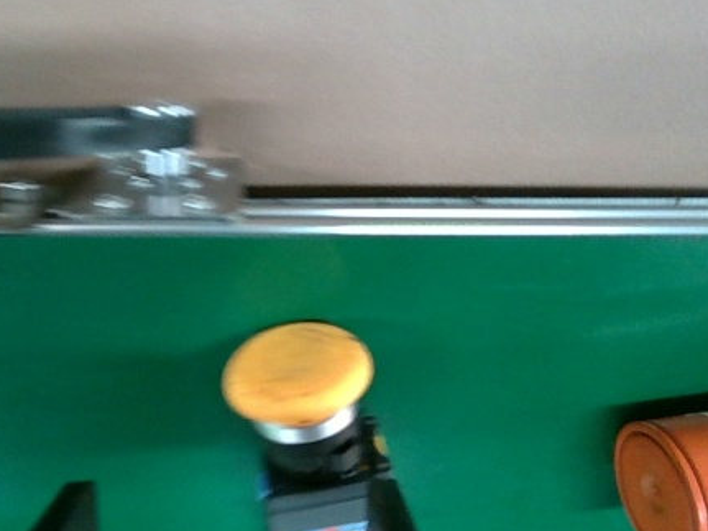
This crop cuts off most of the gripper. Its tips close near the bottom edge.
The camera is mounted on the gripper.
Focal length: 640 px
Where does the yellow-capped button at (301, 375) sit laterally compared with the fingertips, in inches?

right 0.7 inches

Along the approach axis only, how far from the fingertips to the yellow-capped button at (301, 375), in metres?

about 0.023 metres

